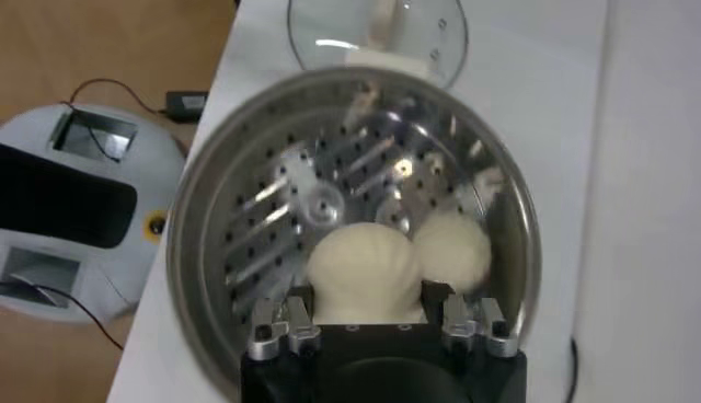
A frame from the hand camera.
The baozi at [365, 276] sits 22 cm from the camera.
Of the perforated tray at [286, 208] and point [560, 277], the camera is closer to the perforated tray at [286, 208].
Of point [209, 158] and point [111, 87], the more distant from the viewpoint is point [111, 87].
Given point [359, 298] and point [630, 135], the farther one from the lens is point [630, 135].
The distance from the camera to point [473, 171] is 34 cm.
